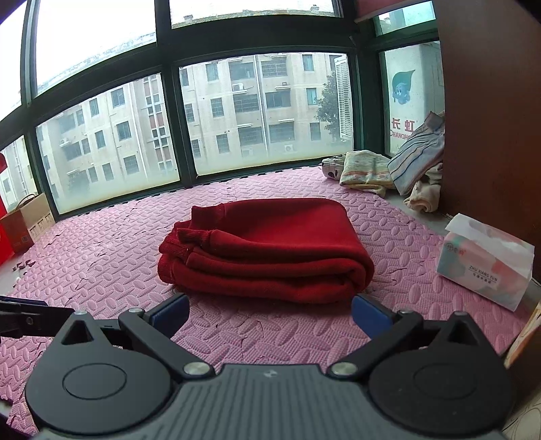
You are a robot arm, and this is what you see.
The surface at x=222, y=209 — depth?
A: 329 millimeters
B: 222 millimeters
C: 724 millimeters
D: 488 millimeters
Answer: A
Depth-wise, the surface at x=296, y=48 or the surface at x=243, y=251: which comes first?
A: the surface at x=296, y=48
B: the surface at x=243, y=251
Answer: B
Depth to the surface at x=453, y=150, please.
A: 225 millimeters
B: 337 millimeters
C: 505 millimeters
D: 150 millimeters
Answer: B
